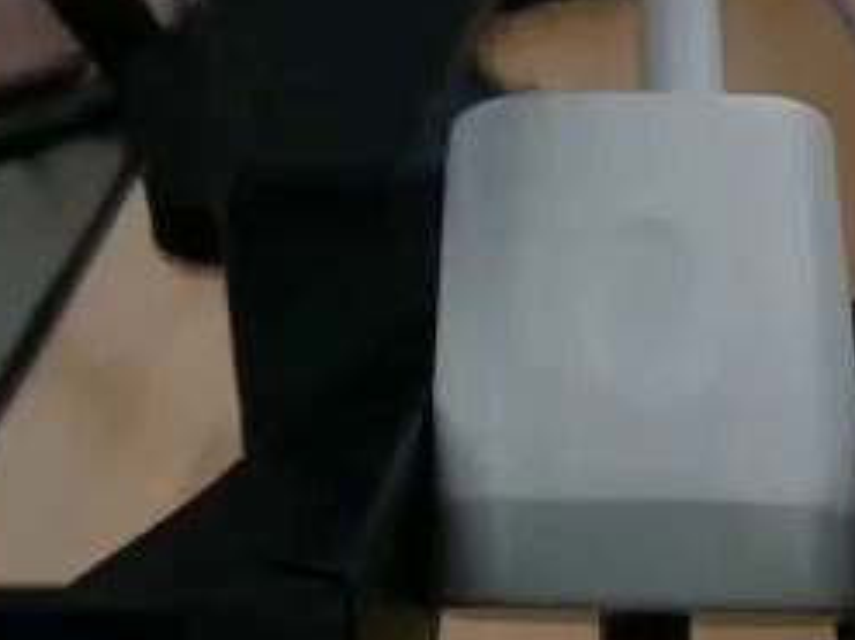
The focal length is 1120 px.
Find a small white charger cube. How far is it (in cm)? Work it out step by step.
Position in the image: (649, 378)
Edges: (650, 95), (650, 607)
Span in the image = 607 - 95 = 512 px
True span ≈ 3.8 cm
Depth = focal length * true span / span in the image = 1120 * 3.8 / 512 = 8.3 cm
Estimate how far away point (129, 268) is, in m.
0.510
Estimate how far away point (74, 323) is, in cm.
49.5
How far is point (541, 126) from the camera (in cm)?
8.7
